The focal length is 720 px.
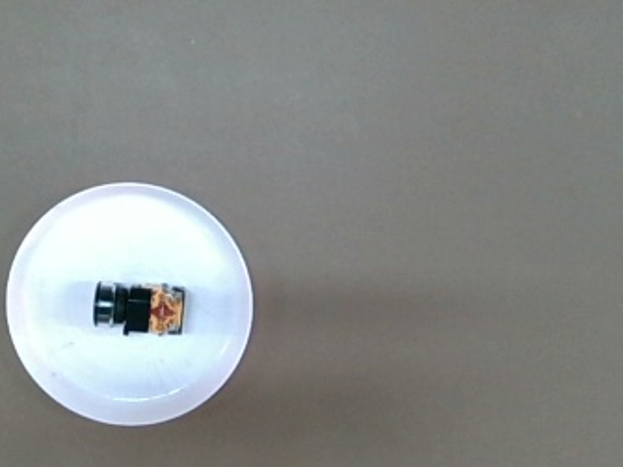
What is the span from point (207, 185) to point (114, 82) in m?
0.103

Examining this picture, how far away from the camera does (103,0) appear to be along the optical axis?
52.1 cm

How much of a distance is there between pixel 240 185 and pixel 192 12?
132 mm

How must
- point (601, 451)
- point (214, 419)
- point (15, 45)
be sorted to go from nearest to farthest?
point (15, 45)
point (214, 419)
point (601, 451)

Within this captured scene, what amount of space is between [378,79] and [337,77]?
0.100ft

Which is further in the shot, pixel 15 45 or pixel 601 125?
pixel 601 125

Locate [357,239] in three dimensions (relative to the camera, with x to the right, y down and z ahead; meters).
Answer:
(0.034, 0.005, 0.562)

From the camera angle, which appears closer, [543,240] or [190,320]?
[190,320]

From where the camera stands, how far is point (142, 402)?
0.543 m

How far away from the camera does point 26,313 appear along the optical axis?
20.64 inches

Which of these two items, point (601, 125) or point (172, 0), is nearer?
point (172, 0)

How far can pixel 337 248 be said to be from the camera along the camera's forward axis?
1.838 ft

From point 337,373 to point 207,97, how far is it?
234 millimetres

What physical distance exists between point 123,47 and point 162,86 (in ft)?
0.133

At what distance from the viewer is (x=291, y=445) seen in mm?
567

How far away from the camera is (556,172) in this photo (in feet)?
1.899

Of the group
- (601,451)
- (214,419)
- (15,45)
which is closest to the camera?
(15,45)

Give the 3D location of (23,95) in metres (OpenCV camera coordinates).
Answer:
(-0.215, -0.103, 0.518)

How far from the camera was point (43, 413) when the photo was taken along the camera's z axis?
0.539 metres

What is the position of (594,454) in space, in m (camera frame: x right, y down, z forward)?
(0.223, 0.178, 0.601)

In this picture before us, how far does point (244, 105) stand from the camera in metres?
0.542

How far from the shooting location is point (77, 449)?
0.544m

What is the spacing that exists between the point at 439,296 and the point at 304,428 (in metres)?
0.148
